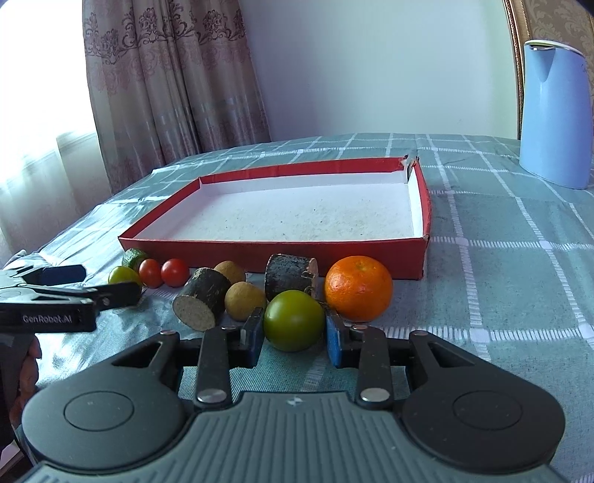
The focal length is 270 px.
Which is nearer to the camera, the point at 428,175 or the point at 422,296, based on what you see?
the point at 422,296

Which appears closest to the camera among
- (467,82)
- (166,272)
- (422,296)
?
(422,296)

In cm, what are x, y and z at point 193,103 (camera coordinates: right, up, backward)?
(-44.3, 64.5, -106.0)

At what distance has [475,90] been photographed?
29.61 inches

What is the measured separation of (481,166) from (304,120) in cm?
109.0

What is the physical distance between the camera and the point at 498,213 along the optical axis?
24.1cm

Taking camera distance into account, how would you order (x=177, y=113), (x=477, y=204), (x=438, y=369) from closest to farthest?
1. (x=438, y=369)
2. (x=477, y=204)
3. (x=177, y=113)

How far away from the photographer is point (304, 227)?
0.943 feet

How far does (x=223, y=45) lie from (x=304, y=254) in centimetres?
141.0

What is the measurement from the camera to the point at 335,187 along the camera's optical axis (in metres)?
0.36

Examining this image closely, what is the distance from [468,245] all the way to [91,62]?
123.1cm

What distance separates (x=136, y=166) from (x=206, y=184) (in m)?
0.80

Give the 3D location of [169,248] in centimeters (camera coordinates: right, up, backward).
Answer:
(-12.1, 0.0, -25.5)

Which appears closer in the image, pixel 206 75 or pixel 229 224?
pixel 229 224

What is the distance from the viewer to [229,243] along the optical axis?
0.743 ft

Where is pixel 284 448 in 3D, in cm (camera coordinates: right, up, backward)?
(-0.2, -3.7, -4.2)

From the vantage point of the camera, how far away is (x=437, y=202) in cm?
28.3

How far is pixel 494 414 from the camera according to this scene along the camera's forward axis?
41mm

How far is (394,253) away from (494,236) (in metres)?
0.12

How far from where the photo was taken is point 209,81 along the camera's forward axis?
3.540 feet

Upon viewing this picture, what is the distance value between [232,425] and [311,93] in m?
1.38

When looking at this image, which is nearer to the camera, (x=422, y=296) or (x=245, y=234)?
(x=422, y=296)

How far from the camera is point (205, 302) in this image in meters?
0.17
